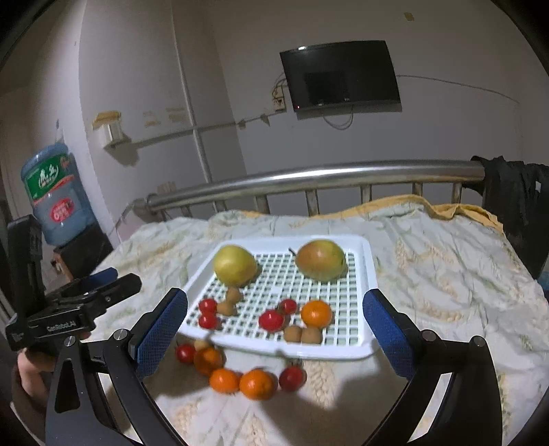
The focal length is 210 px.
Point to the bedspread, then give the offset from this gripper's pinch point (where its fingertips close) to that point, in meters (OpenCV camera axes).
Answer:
[446,281], offset (0.284, 0.049, 0.122)

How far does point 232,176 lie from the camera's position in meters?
1.485

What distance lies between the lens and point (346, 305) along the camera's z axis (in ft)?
0.918

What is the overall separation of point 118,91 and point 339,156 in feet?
4.670

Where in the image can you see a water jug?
[53, 192]

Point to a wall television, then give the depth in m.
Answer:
(340, 74), 1.048 m

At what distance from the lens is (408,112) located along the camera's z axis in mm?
1078

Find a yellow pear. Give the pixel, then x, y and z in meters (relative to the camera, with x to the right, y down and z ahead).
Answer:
[235, 264], at (-0.061, 0.057, 0.338)

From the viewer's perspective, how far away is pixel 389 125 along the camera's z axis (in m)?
1.179

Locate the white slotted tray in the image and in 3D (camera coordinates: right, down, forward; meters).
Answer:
(369, 271), at (0.148, 0.065, 0.297)

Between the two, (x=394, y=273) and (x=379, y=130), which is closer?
(x=394, y=273)

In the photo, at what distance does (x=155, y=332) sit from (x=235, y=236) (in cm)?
43.2

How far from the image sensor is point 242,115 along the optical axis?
57.25 inches

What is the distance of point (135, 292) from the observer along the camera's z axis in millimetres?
155

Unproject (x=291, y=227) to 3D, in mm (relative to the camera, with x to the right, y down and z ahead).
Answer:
(44, -5, 498)

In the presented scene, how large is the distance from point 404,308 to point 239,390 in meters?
0.245

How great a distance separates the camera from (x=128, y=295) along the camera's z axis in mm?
146

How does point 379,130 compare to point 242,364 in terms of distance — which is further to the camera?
point 379,130

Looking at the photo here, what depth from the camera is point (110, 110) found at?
552 millimetres

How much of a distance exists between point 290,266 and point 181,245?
322 millimetres

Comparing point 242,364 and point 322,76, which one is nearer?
point 242,364

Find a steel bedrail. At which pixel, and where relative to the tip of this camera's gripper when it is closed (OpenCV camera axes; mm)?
(309,177), offset (88, -165, 374)

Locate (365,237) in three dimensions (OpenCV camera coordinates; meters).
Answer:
(0.196, 0.017, 0.415)
